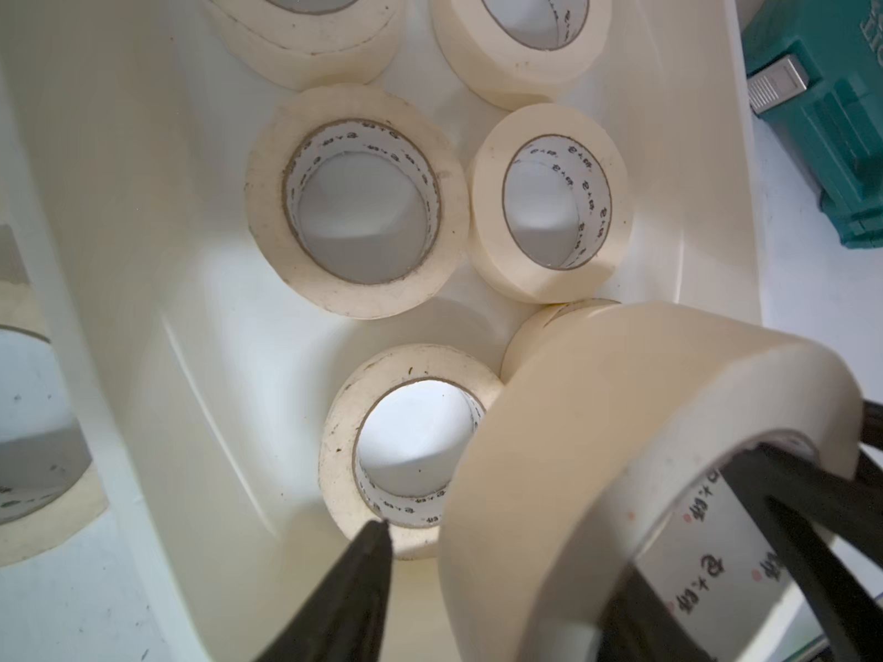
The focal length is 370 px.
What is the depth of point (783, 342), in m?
0.083
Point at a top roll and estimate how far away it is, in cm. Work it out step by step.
Pixel: (521, 63)
Edges: (445, 55), (599, 55)
Apparent size = 599 - 445 = 154 px
Real size ≈ 9.9 cm
Depth = focal length · real size / apparent size = 370 · 9.9 / 154 = 23.8 cm
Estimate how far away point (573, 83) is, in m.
0.240
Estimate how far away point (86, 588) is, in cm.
19.1
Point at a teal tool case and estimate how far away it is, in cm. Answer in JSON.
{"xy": [878, 122], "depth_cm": 32.3}
